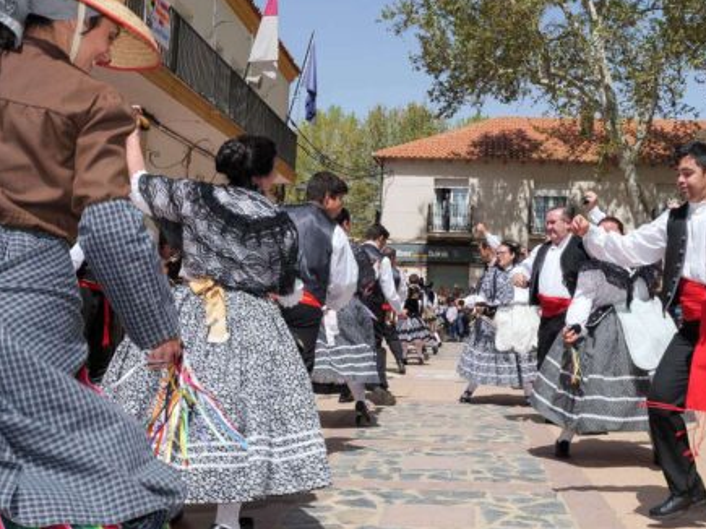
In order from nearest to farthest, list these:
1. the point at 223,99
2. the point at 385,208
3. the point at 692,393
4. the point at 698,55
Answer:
the point at 692,393, the point at 223,99, the point at 698,55, the point at 385,208

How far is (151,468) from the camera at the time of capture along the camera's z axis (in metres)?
2.17

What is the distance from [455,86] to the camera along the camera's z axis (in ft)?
93.6

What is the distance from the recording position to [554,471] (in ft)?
20.9

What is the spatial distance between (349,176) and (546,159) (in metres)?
28.6

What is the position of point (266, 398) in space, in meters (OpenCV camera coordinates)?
(-0.37, 0.58, 4.23)

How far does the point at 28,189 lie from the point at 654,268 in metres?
5.21

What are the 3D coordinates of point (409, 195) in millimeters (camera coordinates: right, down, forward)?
(2498, -2988, 41623)

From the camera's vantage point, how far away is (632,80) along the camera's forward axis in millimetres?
28326

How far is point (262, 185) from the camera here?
15.4 ft

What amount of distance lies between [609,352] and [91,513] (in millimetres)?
5187

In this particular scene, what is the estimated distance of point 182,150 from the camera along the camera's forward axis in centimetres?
1884

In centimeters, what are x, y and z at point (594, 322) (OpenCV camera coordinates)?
(175, 41, 687)

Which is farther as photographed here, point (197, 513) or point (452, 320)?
point (452, 320)

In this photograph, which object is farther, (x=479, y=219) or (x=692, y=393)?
(x=479, y=219)

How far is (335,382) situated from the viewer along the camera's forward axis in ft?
27.8

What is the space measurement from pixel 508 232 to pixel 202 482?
124 ft

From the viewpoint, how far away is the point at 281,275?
14.9 ft

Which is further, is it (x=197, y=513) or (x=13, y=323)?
(x=197, y=513)

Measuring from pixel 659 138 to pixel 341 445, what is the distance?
3461 centimetres

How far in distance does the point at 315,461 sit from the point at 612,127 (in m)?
25.0

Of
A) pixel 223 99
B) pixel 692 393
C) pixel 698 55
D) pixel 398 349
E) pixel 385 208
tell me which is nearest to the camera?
pixel 692 393

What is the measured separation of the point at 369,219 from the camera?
2641 inches
